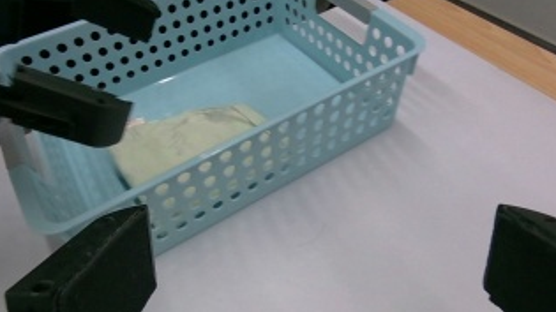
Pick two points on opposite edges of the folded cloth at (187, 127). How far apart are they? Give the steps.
Physical span ≈ 11.1 cm
Opposite edges: (119, 161), (235, 104)
Apparent span = √((235 - 119)² + (161 - 104)²) = 129 px
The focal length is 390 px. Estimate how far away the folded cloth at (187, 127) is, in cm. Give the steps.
Depth = focal length · physical span / apparent span = 390 · 11.1 / 129 = 33.6 cm
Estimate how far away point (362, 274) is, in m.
0.268
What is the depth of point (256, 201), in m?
0.309
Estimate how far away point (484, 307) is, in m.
0.248
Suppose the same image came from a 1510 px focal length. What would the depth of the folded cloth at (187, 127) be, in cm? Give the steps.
Depth = focal length · physical span / apparent span = 1510 · 11.1 / 129 = 129.9 cm
